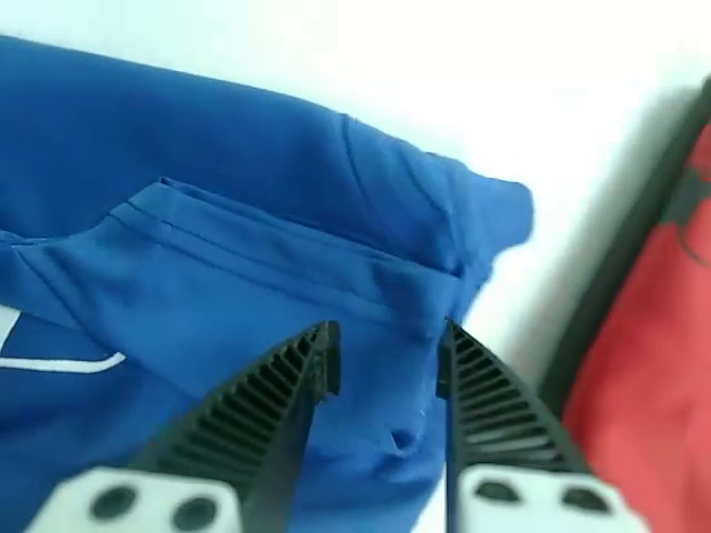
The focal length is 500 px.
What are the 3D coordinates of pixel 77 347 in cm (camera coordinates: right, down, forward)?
(-9.2, 2.5, 15.9)

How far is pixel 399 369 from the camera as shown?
0.16m

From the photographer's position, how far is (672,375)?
13.8 centimetres

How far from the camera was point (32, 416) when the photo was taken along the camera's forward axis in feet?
0.52

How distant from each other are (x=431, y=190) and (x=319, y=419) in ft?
0.26

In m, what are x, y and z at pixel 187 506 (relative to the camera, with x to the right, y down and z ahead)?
(-0.025, 0.034, 0.071)

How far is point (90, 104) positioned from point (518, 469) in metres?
0.15

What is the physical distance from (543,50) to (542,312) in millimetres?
89

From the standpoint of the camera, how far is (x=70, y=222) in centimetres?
15.9

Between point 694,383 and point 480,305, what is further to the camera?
point 480,305

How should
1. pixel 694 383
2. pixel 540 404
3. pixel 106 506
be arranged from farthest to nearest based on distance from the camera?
pixel 694 383
pixel 540 404
pixel 106 506

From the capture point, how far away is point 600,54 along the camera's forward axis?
17.1 centimetres

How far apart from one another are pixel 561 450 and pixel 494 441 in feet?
0.04

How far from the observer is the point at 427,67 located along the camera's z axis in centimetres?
16.8

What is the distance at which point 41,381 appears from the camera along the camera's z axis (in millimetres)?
159

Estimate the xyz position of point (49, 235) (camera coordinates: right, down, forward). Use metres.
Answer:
(-0.100, -0.010, 0.158)

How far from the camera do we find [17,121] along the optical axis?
0.15m

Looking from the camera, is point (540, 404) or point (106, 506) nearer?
point (106, 506)

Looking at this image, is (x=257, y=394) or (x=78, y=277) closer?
(x=257, y=394)

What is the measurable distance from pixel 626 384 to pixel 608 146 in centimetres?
8.1

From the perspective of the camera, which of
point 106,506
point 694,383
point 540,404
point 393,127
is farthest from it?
point 393,127

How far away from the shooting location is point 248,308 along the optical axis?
16.3cm

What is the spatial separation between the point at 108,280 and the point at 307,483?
0.290 feet
